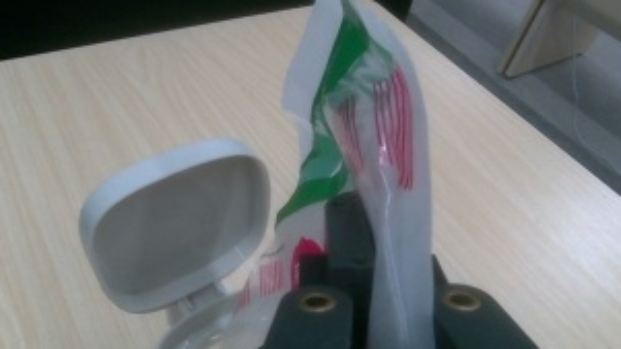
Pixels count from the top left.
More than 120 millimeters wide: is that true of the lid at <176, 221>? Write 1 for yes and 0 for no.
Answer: 0
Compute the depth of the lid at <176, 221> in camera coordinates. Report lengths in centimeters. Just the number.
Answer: 17.1
